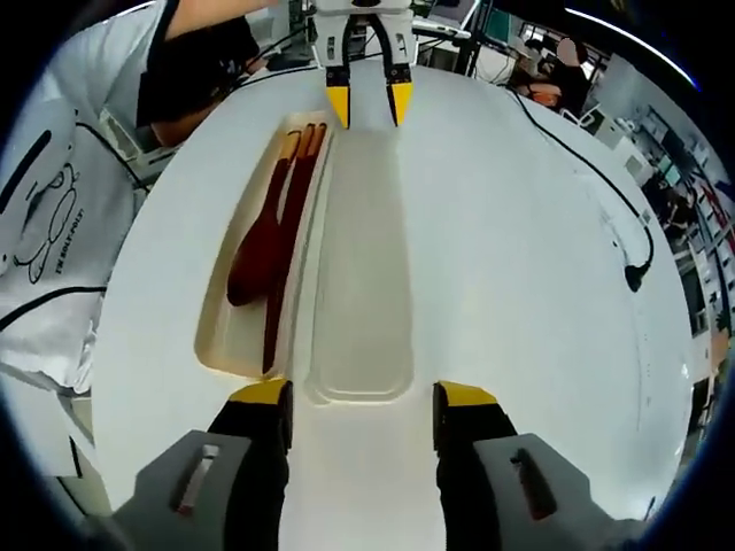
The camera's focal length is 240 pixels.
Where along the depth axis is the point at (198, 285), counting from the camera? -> 144 millimeters.
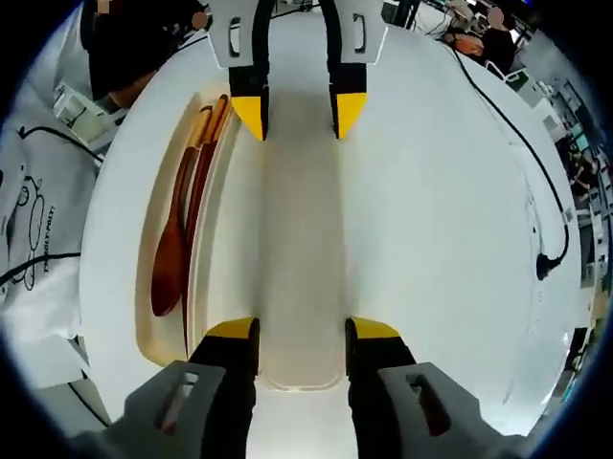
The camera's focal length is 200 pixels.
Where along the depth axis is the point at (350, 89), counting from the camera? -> 106 millimeters.
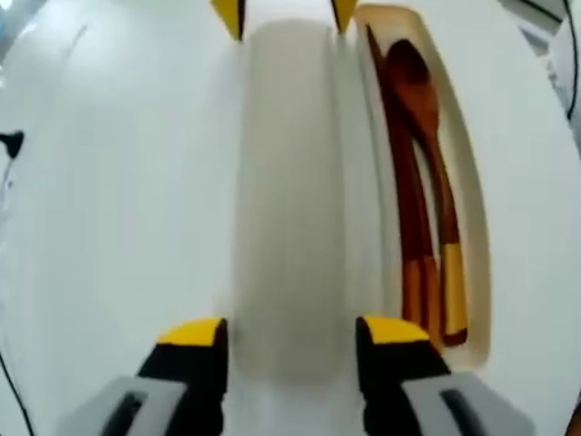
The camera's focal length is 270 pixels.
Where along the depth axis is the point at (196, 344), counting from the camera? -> 83 millimeters.
